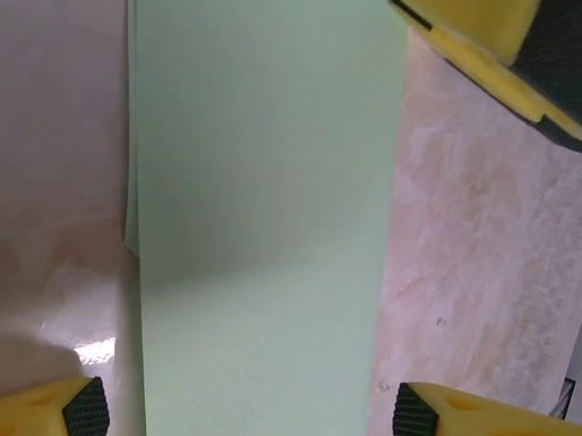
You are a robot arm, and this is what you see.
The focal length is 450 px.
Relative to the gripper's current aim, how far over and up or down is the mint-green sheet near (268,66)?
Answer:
0.4 centimeters right; 6.2 centimeters up
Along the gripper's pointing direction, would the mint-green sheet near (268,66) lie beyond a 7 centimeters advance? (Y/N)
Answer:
N
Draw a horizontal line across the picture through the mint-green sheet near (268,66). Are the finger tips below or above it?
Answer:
below
